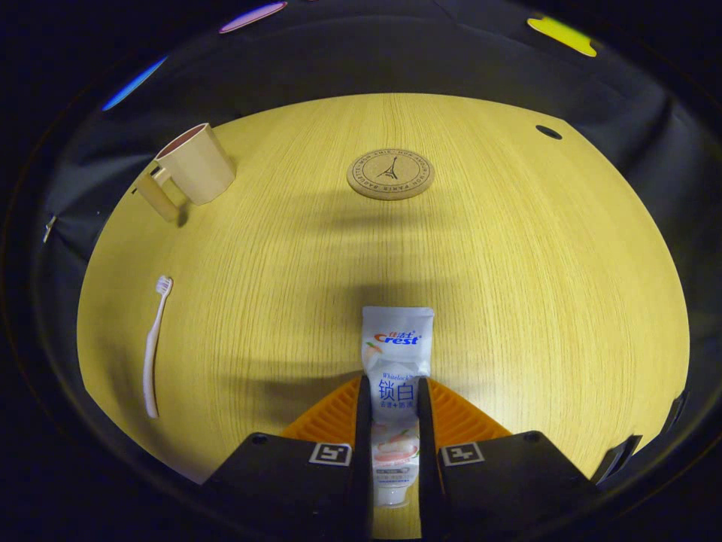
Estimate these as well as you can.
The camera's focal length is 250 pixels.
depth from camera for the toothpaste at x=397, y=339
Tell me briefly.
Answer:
Its depth is about 5.2 inches.
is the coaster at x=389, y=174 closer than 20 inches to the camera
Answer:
yes
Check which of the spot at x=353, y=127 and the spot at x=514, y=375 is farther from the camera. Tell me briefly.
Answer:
The spot at x=353, y=127 is farther.
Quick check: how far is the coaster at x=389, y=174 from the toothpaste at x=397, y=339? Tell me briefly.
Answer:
I get 7.8 inches.
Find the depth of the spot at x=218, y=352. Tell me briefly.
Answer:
Roughly 6.9 inches from the viewpoint.
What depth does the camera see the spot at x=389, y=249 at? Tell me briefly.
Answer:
I'd say 7.9 inches.
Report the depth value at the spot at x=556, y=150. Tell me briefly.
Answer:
The spot at x=556, y=150 sits about 9.7 inches away.
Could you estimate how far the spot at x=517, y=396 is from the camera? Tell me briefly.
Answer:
Close to 5.1 inches.
